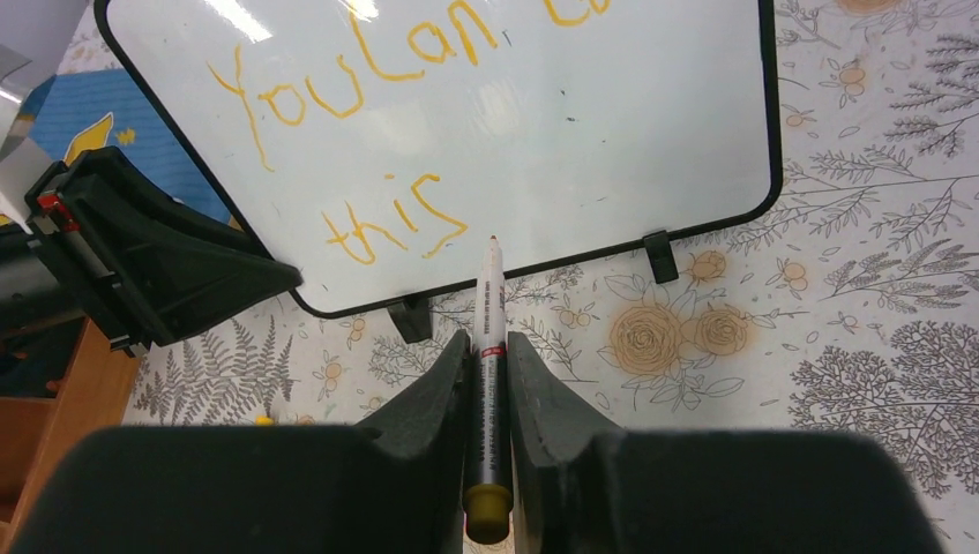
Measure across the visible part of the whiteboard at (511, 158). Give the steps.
Real span ≈ 31.0 cm
Endpoints: (195, 158), (779, 158)
Apparent span = 779 - 195 = 584 px
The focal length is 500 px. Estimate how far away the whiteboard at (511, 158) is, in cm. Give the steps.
Distance from the camera = focal length * real span / apparent span = 500 * 31.0 / 584 = 26.5 cm
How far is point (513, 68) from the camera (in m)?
0.231
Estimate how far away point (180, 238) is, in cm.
27.4
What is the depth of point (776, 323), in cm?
27.0
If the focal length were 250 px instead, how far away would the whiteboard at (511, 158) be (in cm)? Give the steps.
Distance from the camera = focal length * real span / apparent span = 250 * 31.0 / 584 = 13.3 cm
